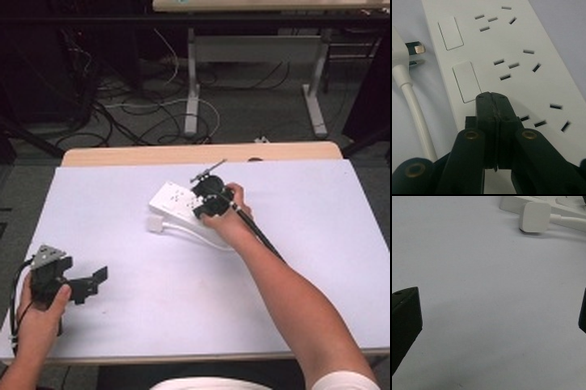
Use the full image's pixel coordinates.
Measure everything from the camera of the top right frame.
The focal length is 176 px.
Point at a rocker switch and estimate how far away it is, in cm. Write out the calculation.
Position in the image: (465, 81)
Endpoints: (457, 85), (476, 78)
Apparent span = sqrt((476 - 457)^2 + (85 - 78)^2) = 20 px
True span ≈ 1.4 cm
Depth = focal length * true span / apparent span = 176 * 1.4 / 20 = 12.3 cm
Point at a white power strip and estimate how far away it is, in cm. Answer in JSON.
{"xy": [530, 76], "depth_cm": 12.2}
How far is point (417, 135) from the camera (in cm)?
14.1
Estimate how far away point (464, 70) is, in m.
0.128
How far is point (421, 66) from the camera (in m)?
0.162
